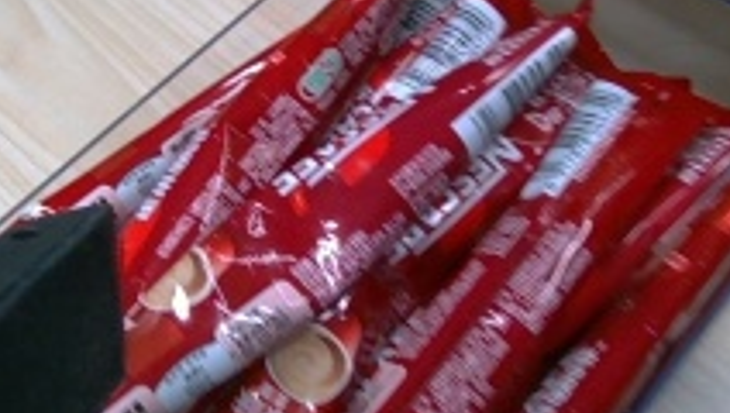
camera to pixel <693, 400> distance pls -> about 19.1 centimeters
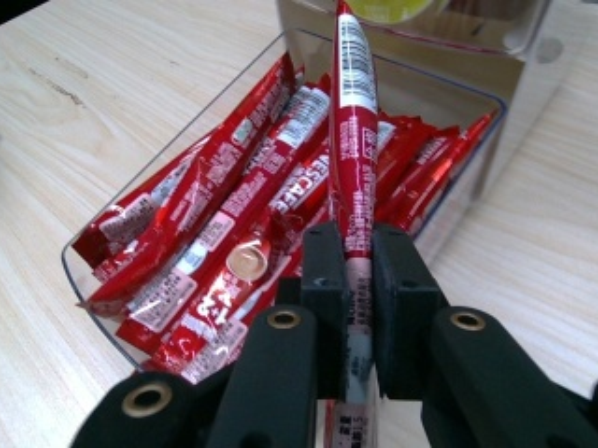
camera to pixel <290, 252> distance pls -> about 16.9 centimeters
